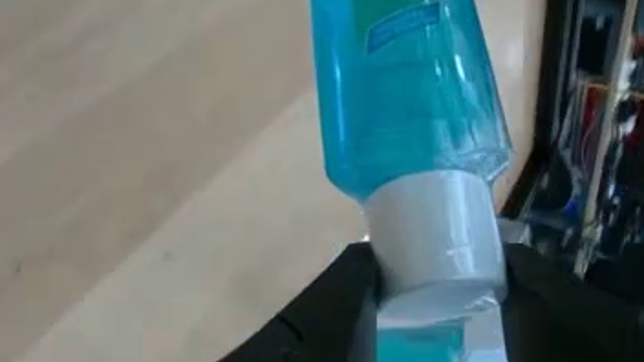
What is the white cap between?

The white cap is between the two dark gripper fingers.

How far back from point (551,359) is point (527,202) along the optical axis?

51.9 cm

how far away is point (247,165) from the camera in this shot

21.9 cm

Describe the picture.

A gripper with dark fingers holds a clear bottle of blue-green liquid by its white cap above a pale wooden surface, with blurry clutter at the right.

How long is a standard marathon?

A standard marathon is about 42.2 kilometres long.

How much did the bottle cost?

Can't tell from the photo.

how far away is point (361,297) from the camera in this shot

8.2 cm

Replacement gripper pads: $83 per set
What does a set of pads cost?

A set of pads costs $83.

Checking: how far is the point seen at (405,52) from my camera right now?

10.6 cm

